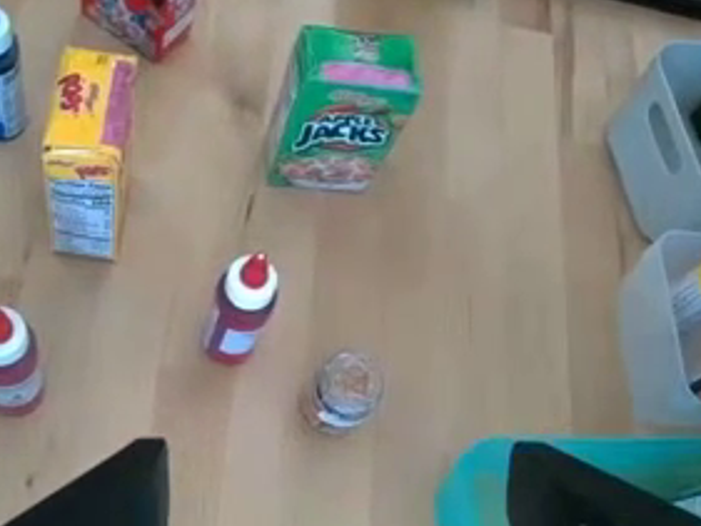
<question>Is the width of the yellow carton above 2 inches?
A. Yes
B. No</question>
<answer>B</answer>
